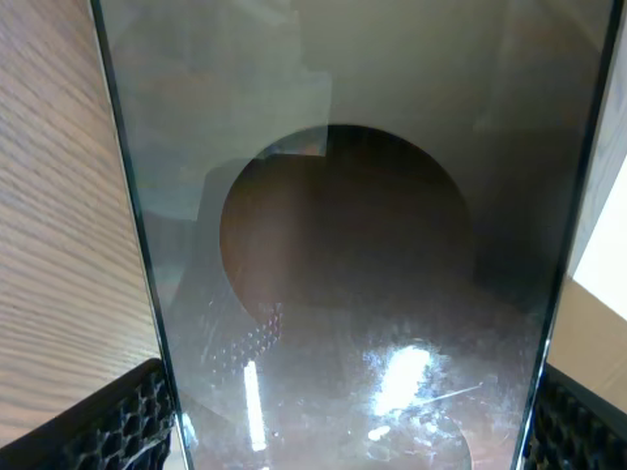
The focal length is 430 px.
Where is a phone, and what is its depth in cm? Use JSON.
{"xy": [357, 132], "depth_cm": 7.1}
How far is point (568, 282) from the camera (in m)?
0.919
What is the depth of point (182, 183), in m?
0.075
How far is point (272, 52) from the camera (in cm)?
6.7
